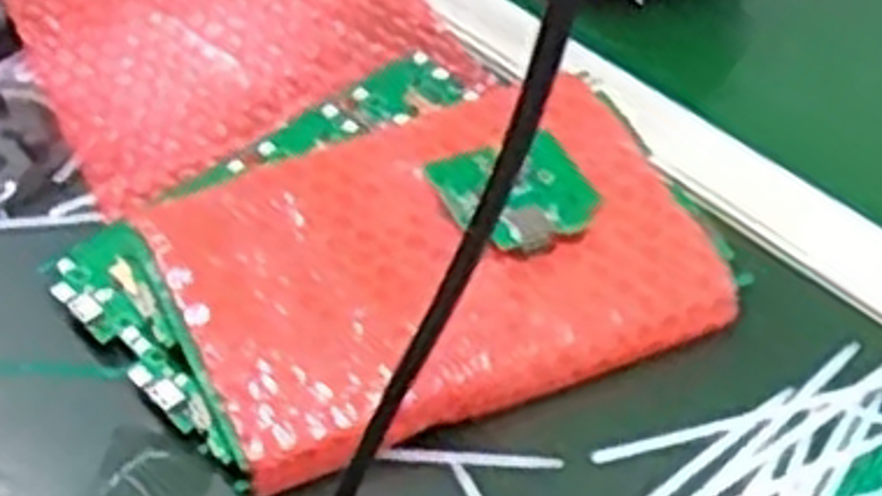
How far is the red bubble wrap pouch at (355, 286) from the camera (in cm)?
55.6
